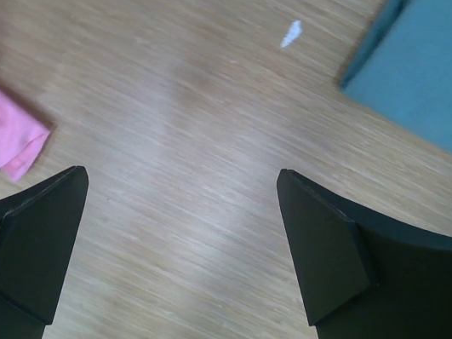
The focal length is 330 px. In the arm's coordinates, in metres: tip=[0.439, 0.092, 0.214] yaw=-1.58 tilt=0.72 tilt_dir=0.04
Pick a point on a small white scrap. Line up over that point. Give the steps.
Small white scrap: at (295, 30)
Where the gripper would land: (191, 122)
Error right in the image ≈ 0.100 m
Error up in the image ≈ 0.093 m
Image right, in the arm's axes = (cos(yaw), sin(yaw)) = (cos(-1.58), sin(-1.58)) = (-0.009, -1.000)
Image up, in the arm's axes = (-sin(yaw), cos(yaw)) = (1.000, -0.009)
Move = error right × image right + error up × image up = 0.100 × (-0.009, -1.000) + 0.093 × (1.000, -0.009) = (0.092, -0.101) m
New position = tip + move = (0.439, 0.092) + (0.092, -0.101) = (0.531, -0.009) m
Distance to move = √(0.092² + (-0.101)²) = 0.137 m
Lined up before the move (within 0.02 m)? 0.137 ≥ 0.02, so no
